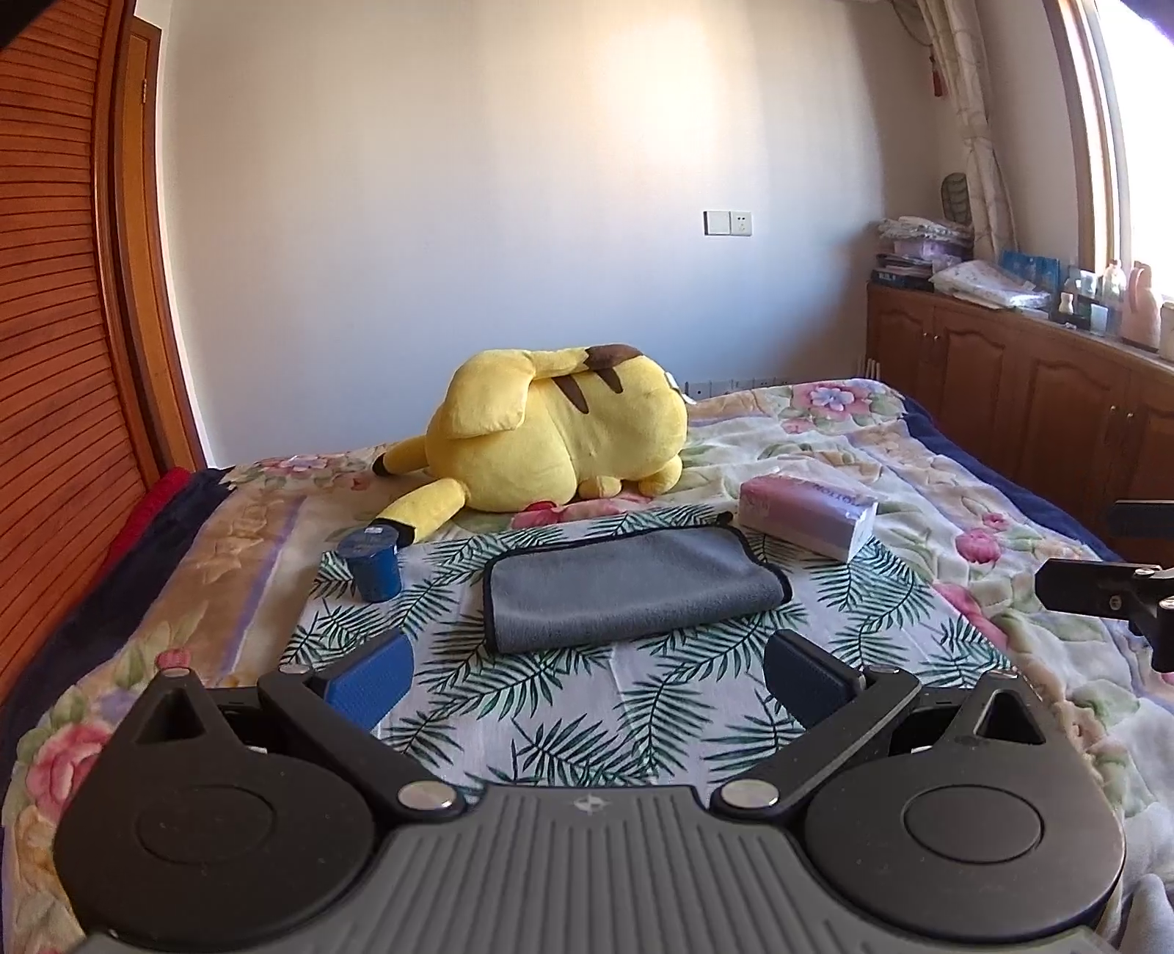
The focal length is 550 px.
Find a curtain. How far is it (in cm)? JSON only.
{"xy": [968, 111], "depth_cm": 111.3}
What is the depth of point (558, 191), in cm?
146.6
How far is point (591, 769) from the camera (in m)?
0.354
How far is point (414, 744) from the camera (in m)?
0.369
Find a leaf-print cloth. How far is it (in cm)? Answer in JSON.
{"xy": [572, 705], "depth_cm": 41.1}
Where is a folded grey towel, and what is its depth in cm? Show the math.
Pixel: (631, 588)
Opposite edges: (484, 609), (773, 565)
Size in pixels = sqrt((773 - 484)^2 + (609 - 565)^2) = 292 px
Real size: about 28.4 cm
Distance from the camera = focal length * real size / size in pixels = 550 * 28.4 / 292 = 53.5 cm
